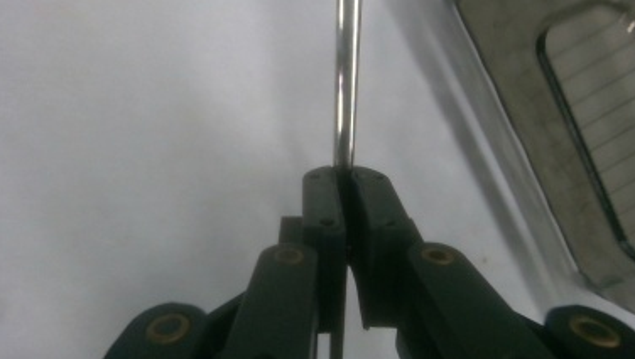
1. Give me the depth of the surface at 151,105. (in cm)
13.0 centimetres
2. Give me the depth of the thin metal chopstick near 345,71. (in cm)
8.5 centimetres
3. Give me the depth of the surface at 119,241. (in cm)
13.5 centimetres
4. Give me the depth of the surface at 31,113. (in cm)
12.6 centimetres
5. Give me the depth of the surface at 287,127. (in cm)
13.7 centimetres
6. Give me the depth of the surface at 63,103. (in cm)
12.6 centimetres
